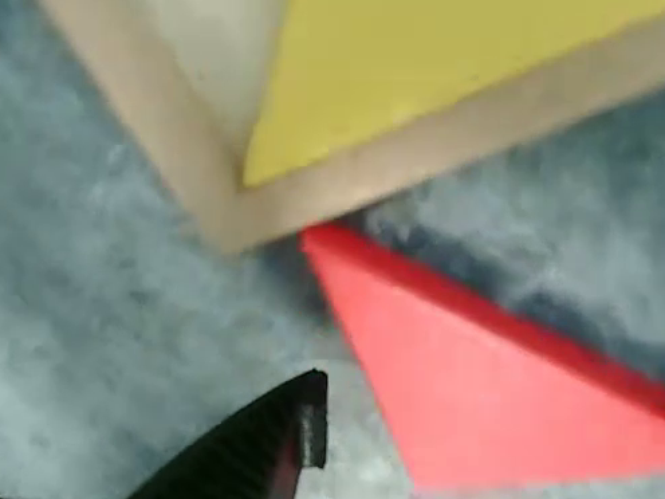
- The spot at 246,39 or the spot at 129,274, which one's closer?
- the spot at 246,39
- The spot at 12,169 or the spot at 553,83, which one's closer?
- the spot at 553,83
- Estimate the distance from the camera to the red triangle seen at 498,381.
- approx. 109 mm
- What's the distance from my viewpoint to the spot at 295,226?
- approx. 102 mm
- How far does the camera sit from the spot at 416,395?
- approx. 116 mm
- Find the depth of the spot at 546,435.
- approx. 113 mm
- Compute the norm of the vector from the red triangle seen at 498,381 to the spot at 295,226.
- approx. 47 mm
